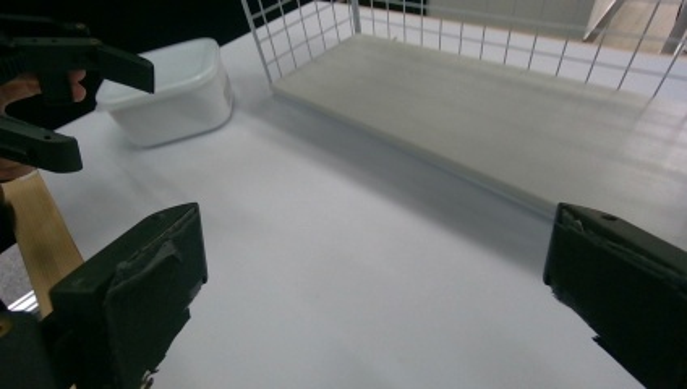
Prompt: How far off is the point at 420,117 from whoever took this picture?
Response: around 318 millimetres

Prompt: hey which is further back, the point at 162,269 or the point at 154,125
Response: the point at 154,125

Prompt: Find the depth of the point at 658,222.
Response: around 209 millimetres

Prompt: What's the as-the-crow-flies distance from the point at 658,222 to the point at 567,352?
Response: around 100 millimetres

